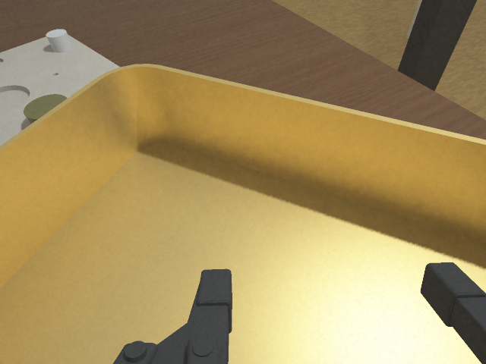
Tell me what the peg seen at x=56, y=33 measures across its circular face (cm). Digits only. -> 2.1
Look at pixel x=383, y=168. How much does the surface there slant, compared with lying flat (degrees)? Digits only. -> 90
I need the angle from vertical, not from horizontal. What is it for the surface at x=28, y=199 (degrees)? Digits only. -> 0
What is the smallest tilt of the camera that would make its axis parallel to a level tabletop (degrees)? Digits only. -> 48
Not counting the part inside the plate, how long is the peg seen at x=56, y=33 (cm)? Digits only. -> 1.7
